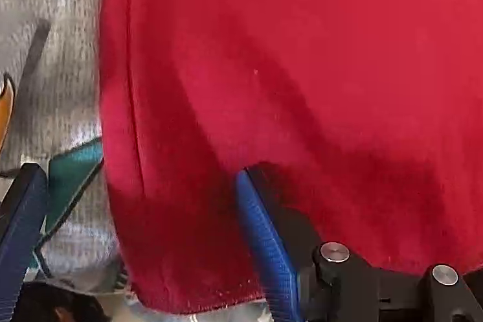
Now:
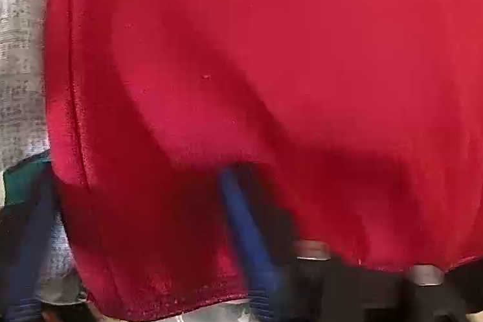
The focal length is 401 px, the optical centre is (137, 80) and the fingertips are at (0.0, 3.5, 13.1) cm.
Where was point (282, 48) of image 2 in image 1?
[323, 50]
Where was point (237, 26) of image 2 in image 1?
[279, 28]
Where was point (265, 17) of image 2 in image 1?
[307, 20]
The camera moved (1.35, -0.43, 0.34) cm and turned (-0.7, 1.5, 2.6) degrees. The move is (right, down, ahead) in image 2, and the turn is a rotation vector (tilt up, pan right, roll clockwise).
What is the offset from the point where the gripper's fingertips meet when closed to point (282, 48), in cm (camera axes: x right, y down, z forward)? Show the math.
In image 1: (323, 50)
Lens distortion: too large to triangulate
Depth ≈ 14.0 cm
Right of the camera ≈ 5.3 cm
Down from the camera ≈ -1.2 cm
Offset = (right, down, depth) - fingertips = (5.3, -1.2, 14.0) - (0.0, 3.5, 13.1) = (5.3, -4.7, 0.9) cm
Between the fingers? no
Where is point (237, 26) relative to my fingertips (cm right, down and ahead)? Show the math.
In image 1: (279, 28)
Lens distortion: too large to triangulate
Depth ≈ 14.0 cm
Right of the camera ≈ 3.6 cm
Down from the camera ≈ -2.0 cm
Offset = (right, down, depth) - fingertips = (3.6, -2.0, 14.0) - (0.0, 3.5, 13.1) = (3.6, -5.5, 0.9) cm
Between the fingers? no
